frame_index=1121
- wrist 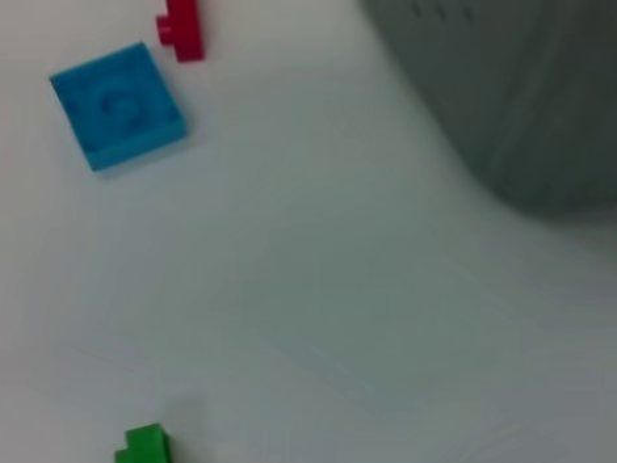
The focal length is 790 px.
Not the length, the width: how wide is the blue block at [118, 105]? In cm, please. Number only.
3.2

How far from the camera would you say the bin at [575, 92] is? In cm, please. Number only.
18.7

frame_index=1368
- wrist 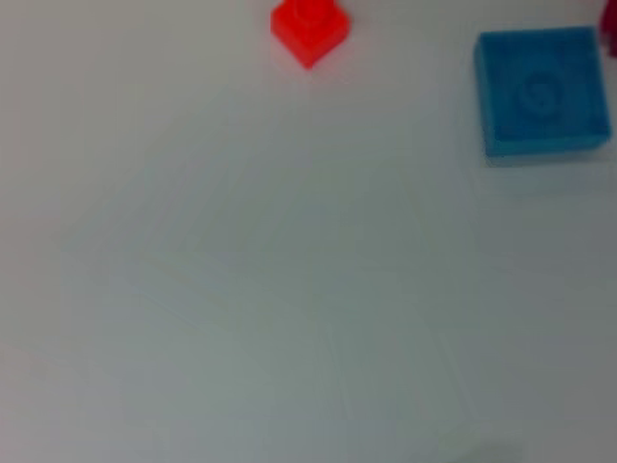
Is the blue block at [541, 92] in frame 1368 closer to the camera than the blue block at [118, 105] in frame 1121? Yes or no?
Yes.

